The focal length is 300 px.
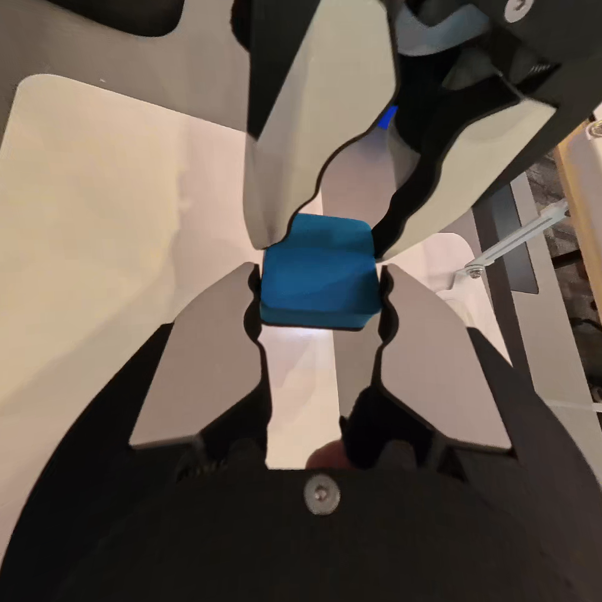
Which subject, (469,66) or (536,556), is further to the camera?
(469,66)

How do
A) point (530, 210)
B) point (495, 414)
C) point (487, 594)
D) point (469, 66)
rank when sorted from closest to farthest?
point (487, 594)
point (495, 414)
point (469, 66)
point (530, 210)

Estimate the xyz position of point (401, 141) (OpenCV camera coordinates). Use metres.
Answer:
(0.043, -0.069, 0.121)

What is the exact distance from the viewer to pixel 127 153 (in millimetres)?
228

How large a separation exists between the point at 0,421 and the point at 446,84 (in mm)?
256

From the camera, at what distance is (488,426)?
63mm

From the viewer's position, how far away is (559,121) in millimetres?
84

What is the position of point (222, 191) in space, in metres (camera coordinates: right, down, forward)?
(-0.063, -0.093, 0.251)

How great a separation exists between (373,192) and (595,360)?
2.464m

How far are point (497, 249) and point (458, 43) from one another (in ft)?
0.838

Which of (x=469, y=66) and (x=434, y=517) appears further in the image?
(x=469, y=66)

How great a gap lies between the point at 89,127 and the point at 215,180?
89 mm

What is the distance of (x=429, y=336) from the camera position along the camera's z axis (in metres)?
0.086

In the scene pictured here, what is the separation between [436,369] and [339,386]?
0.603 feet

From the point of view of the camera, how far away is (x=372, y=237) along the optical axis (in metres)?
0.135

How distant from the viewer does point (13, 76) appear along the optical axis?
0.210 meters

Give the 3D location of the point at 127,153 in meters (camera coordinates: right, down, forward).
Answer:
(-0.127, -0.111, 0.228)

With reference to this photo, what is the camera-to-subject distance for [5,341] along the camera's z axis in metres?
0.179

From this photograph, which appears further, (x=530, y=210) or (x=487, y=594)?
(x=530, y=210)

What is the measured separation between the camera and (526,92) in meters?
0.078

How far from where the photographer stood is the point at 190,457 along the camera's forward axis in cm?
6.4

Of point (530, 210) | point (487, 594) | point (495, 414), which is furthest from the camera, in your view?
point (530, 210)

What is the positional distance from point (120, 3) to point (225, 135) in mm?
122
